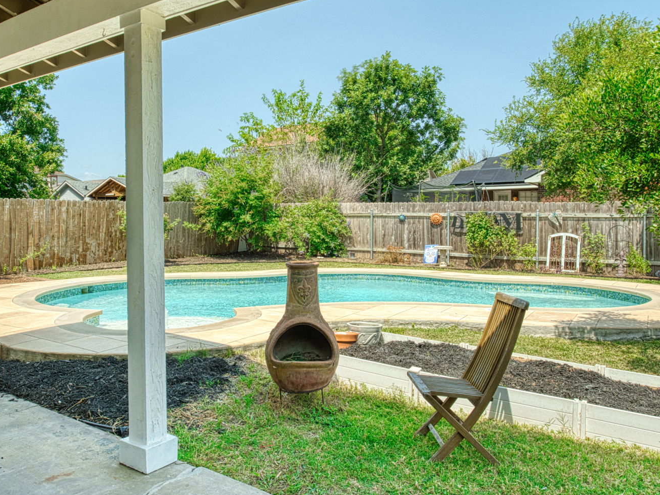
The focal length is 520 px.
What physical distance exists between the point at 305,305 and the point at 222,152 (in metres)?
16.6

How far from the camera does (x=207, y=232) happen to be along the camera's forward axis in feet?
52.5

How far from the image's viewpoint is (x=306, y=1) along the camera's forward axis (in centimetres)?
278

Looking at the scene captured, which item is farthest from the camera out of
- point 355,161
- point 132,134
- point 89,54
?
point 355,161

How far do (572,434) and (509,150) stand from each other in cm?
2465

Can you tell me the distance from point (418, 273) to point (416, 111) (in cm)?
1685

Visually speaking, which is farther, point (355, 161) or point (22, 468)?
point (355, 161)

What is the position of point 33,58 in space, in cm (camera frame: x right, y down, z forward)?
(-202, -128, 333)

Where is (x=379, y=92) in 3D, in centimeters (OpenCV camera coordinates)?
(246, -786, 2627)

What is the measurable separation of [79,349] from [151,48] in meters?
3.20

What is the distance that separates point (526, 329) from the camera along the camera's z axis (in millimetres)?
6429

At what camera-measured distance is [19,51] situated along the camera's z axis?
3.15m

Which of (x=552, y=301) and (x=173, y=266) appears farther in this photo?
(x=173, y=266)

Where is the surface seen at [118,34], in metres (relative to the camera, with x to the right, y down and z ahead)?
(-1.24, -1.25, 2.91)

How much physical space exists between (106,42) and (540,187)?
22910mm

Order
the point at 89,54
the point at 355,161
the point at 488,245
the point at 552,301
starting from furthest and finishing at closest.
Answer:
the point at 355,161 → the point at 488,245 → the point at 552,301 → the point at 89,54

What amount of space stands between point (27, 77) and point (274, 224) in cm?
1117

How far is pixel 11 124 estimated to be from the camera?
20.0 m

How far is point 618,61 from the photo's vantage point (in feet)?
68.8

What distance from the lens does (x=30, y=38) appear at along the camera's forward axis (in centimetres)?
307

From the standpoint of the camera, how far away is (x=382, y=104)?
1037 inches

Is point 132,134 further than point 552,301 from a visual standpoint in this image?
No

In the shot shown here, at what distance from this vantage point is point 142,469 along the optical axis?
2.72m
